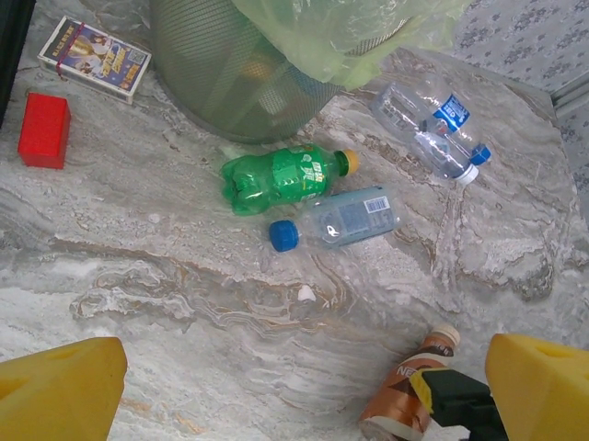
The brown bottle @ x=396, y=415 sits 0.34 metres from the camera.
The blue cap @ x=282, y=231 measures 0.03 metres across.
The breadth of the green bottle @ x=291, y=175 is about 0.06 metres.
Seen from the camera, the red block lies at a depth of 0.32 metres.
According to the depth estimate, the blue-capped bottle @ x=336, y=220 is 0.38 metres from the camera.
